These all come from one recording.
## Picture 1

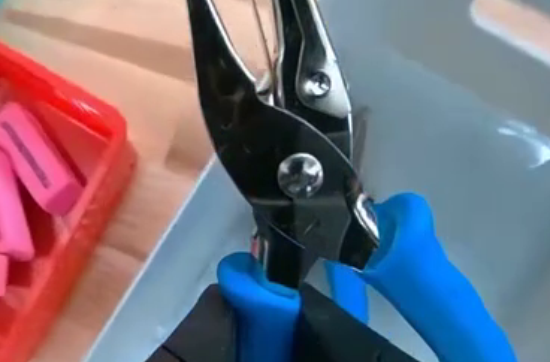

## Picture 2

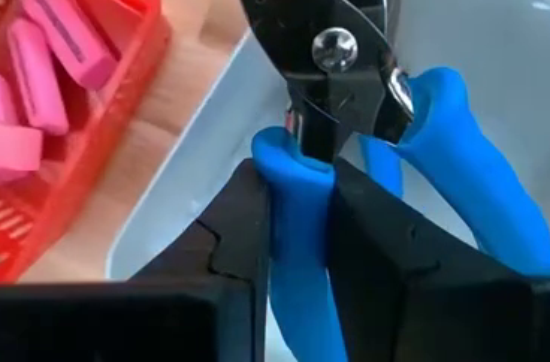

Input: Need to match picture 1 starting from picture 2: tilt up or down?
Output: Up
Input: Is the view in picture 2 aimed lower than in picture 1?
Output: Yes
